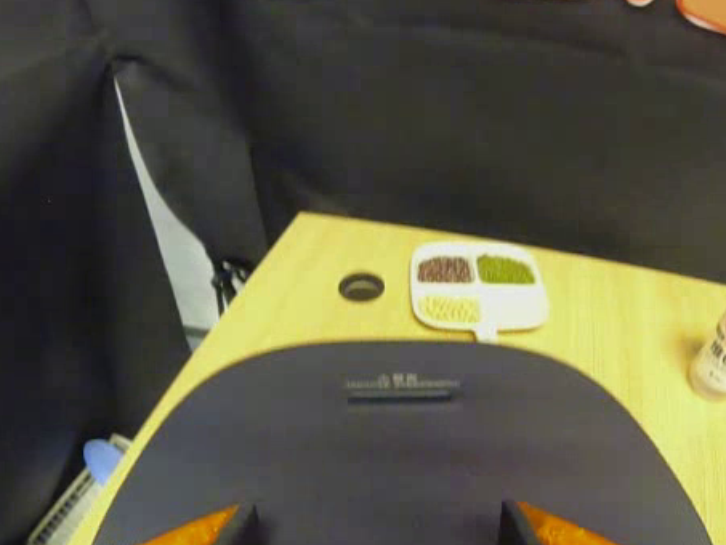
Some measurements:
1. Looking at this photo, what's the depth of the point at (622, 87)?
The depth is 47.9 cm.
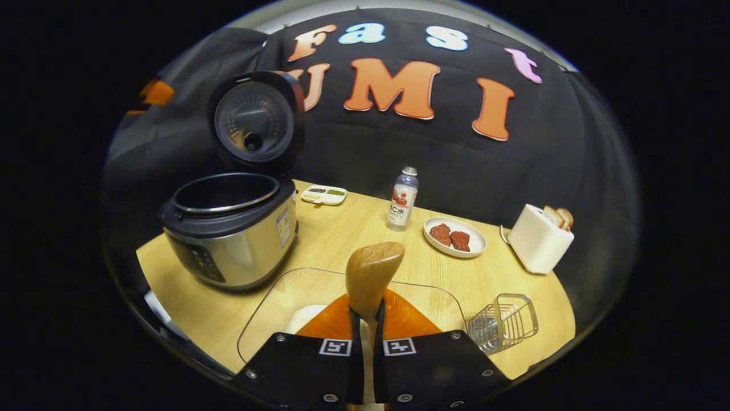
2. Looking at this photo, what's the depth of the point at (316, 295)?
The depth is 26.9 cm.
